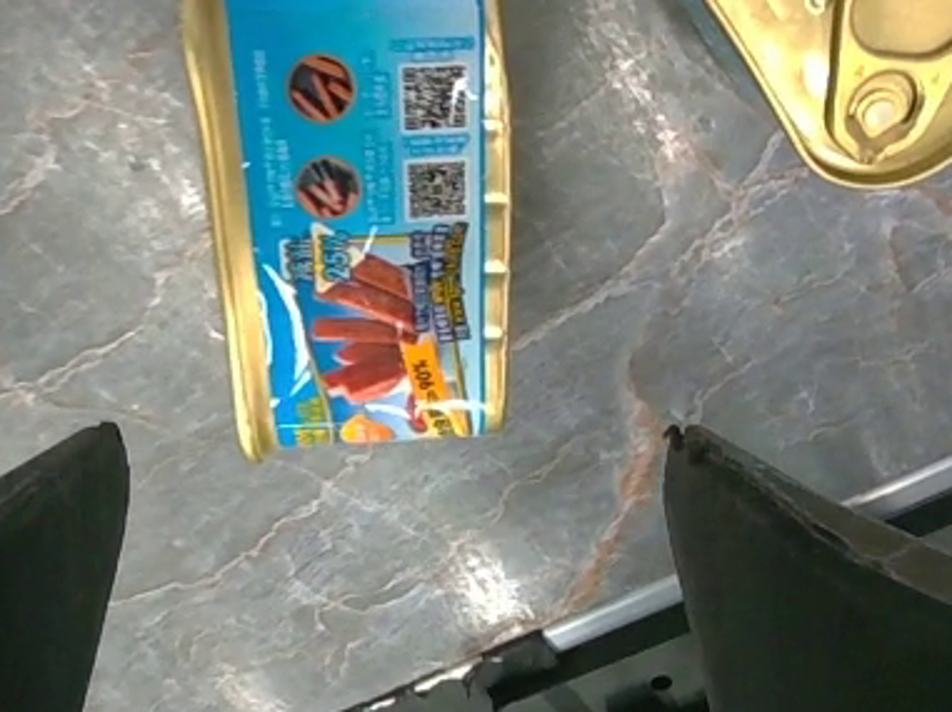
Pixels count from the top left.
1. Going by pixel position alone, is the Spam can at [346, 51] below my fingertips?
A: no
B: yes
A
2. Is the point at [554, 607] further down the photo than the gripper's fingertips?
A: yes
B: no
A
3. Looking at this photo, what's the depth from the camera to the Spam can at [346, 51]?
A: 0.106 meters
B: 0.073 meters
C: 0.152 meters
C
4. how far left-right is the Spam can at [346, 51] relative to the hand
0.007 meters to the left
